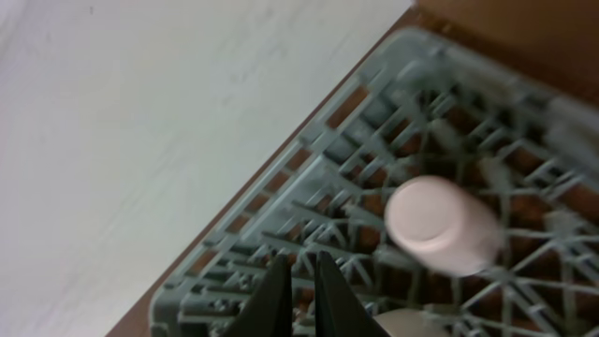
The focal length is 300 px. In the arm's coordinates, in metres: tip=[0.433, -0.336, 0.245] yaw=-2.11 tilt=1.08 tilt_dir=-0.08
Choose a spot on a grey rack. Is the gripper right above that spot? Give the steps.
Grey rack: pixel (433, 112)
Where the gripper would land: (477, 309)
Offset right in the image ~ 0.006 m (measured in the arm's xy plane; from this camera angle, the point appears left of the landing spot)
Offset up in the image ~ 0.202 m
Image right, in the arm's axes = (cos(yaw), sin(yaw)) = (cos(-2.11), sin(-2.11)) = (-0.513, -0.858)
Image up, in the arm's axes = (-sin(yaw), cos(yaw)) = (0.858, -0.513)
Move = offset right * image right + offset up * image up = 0.006 * (-0.513, -0.858) + 0.202 * (0.858, -0.513) = (0.170, -0.109) m
New position = tip + move = (0.433, -0.336) + (0.170, -0.109) = (0.603, -0.445) m
Length of the move = sqrt(0.170**2 + (-0.109)**2) = 0.202 m
Lined up (within 0.02 m)? 0.202 >= 0.02, so no
